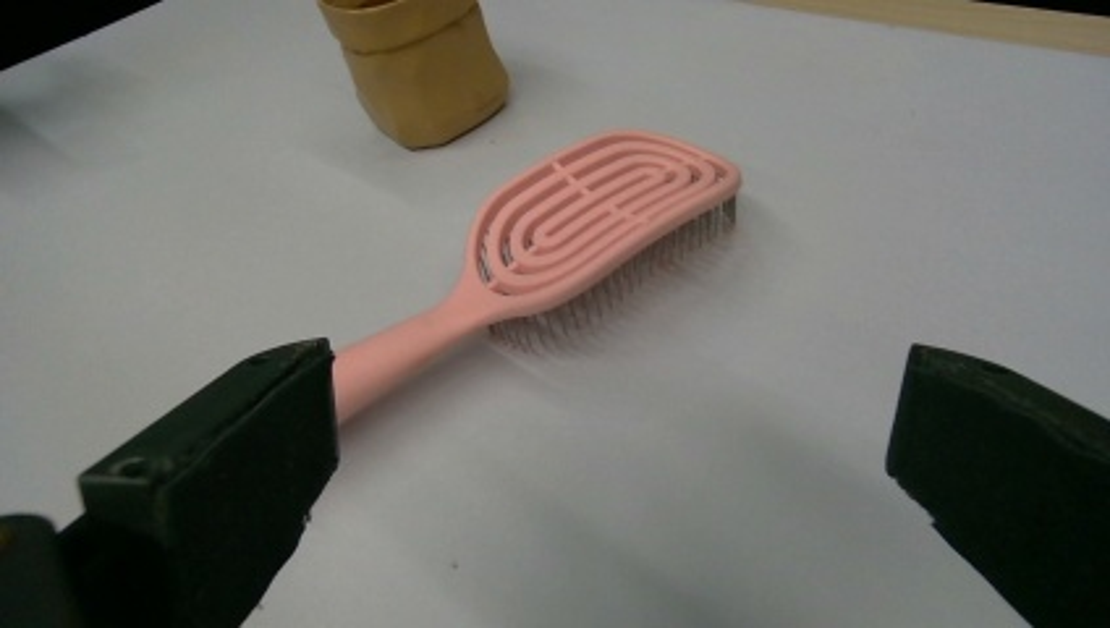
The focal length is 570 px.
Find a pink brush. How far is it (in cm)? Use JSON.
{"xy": [621, 202], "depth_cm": 21.7}
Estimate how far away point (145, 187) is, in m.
0.340
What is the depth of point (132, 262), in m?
0.295
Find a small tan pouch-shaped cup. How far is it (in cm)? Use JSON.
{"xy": [425, 69], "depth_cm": 28.5}
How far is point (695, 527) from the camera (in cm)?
17.0
